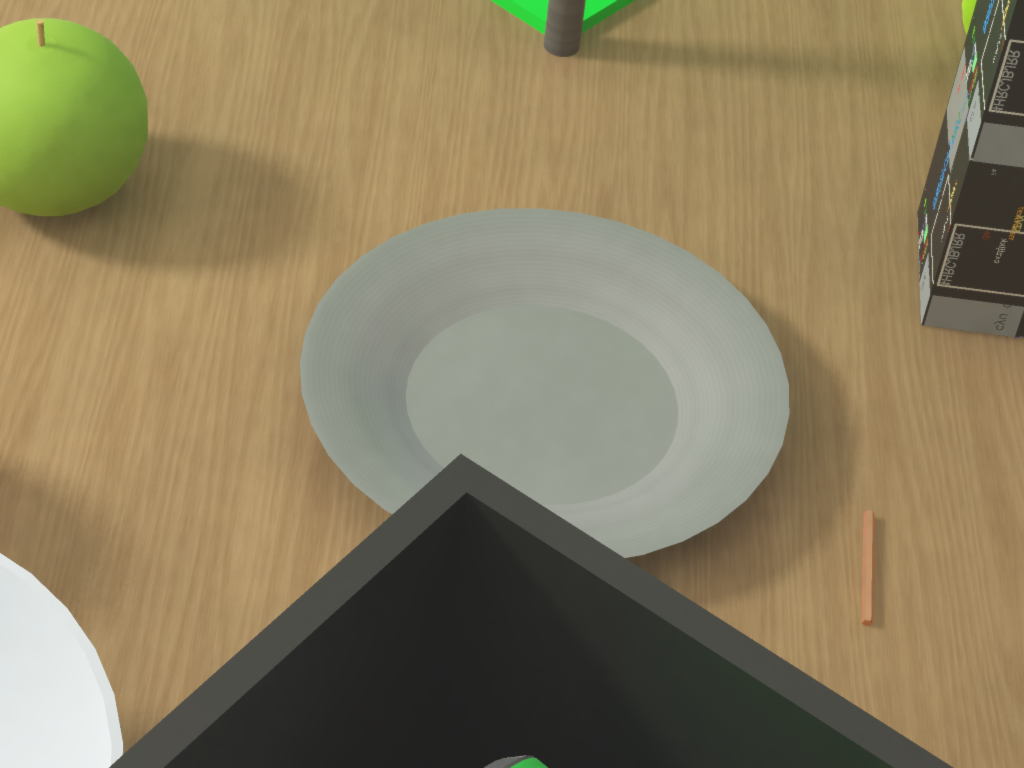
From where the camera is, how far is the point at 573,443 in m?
0.795

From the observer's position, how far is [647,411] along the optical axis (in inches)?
31.82

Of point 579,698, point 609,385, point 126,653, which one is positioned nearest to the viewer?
point 579,698

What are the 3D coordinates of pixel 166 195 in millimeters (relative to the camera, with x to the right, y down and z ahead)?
(-129, -70, 870)

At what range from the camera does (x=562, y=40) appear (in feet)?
3.086

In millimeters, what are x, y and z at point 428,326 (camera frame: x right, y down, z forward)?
(-30, -20, 825)

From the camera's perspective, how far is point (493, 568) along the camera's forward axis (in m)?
0.566

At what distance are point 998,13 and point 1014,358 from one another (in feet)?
0.443

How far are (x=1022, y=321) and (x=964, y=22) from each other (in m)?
0.161

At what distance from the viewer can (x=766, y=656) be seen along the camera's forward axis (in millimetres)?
529

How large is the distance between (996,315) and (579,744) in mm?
327

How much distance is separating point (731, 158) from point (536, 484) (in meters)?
0.195

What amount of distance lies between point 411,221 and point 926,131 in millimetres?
216

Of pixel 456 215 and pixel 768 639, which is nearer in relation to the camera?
pixel 768 639

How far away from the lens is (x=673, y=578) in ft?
2.502

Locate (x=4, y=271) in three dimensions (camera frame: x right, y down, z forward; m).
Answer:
(-0.182, -0.040, 0.835)

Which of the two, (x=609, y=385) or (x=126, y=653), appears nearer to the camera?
(x=126, y=653)

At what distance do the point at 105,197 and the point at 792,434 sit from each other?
0.260m

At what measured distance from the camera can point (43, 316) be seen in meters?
0.821

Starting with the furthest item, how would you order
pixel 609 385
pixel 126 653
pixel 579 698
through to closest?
pixel 609 385, pixel 126 653, pixel 579 698

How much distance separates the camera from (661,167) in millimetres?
904

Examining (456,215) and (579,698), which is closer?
(579,698)

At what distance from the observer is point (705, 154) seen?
0.912m
